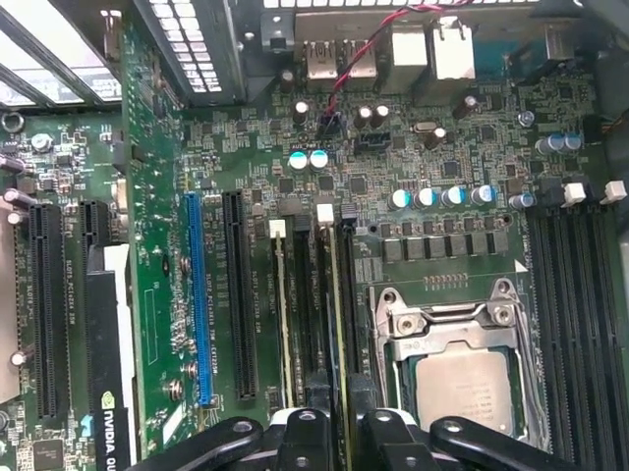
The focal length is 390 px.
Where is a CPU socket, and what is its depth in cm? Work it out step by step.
Pixel: (458, 377)
Edges: (376, 374), (532, 360)
Apparent span = sqrt((532 - 376)**2 + (374 - 360)**2) = 157 px
Actual span ~ 7.5 cm
Depth = focal length * actual span / apparent span = 390 * 7.5 / 157 = 18.6 cm
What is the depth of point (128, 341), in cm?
10.5
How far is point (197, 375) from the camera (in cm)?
16.0
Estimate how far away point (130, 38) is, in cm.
11.3
